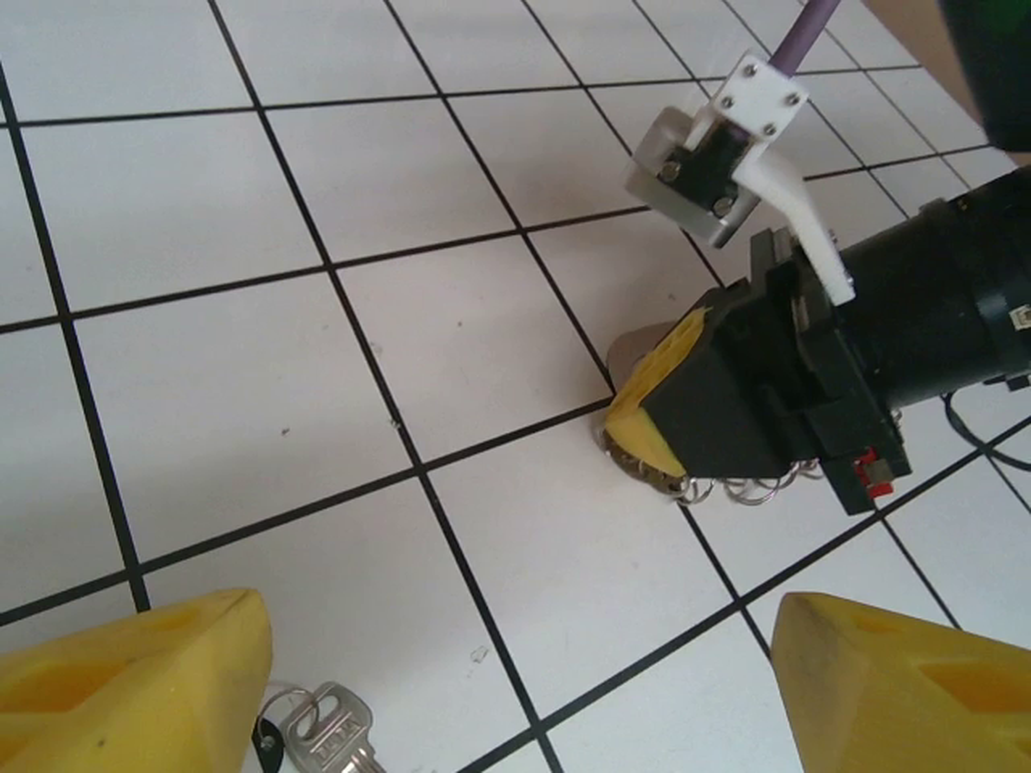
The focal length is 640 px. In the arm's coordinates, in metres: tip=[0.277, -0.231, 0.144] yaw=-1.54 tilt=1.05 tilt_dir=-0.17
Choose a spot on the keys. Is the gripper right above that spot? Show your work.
Keys: at (331, 733)
Where the gripper would land: (383, 707)
Offset right in the picture ≈ -0.015 m
Offset up in the picture ≈ -0.008 m
Picture right, in the arm's axes = (cos(yaw), sin(yaw)) = (cos(-1.54), sin(-1.54)) = (0.031, -1.000)
Picture up, in the arm's axes = (-sin(yaw), cos(yaw)) = (1.000, 0.031)
Move = offset right * picture right + offset up * picture up = -0.015 * (0.031, -1.000) + (-0.008) * (1.000, 0.031) = (-0.008, 0.015) m
Target = tip + move = (0.277, -0.231) + (-0.008, 0.015) = (0.269, -0.216) m
Distance to move = sqrt((-0.008)^2 + 0.015^2) = 0.017 m
Lined up (within 0.02 m)? 0.017 < 0.02, so yes
